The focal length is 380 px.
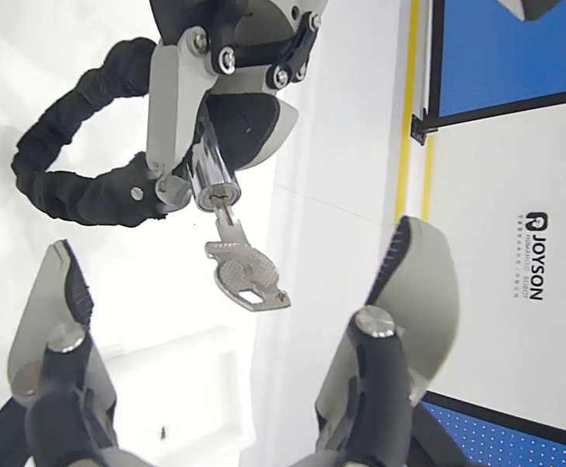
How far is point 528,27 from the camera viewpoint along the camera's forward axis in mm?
2050

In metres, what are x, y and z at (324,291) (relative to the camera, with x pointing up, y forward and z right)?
(-0.265, 1.714, 0.165)

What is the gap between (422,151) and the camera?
2429 mm

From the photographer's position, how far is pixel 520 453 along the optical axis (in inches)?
68.99

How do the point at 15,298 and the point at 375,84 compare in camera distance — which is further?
the point at 375,84

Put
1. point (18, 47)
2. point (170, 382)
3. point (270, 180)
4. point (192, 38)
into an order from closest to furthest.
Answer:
point (192, 38) → point (18, 47) → point (170, 382) → point (270, 180)

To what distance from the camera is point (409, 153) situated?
2.311 m

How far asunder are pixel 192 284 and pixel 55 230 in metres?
0.186

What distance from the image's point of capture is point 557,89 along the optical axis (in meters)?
1.944

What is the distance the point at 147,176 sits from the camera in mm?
161

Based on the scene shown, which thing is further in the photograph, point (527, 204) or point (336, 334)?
point (527, 204)

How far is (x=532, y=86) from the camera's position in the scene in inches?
79.43

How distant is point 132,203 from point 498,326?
2144 mm

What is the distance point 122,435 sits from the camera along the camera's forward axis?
0.404m

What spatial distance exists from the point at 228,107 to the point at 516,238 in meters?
2.143

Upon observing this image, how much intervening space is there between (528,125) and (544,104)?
0.124 meters

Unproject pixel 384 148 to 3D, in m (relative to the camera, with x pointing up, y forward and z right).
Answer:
(0.458, 2.094, 0.526)

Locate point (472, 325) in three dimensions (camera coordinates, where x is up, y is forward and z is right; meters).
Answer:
(-0.476, 2.025, 0.960)

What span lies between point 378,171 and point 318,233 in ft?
1.994

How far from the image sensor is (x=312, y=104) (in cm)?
163.4

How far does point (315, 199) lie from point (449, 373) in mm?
1214

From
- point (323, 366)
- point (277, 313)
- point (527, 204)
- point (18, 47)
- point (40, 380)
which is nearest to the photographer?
point (40, 380)
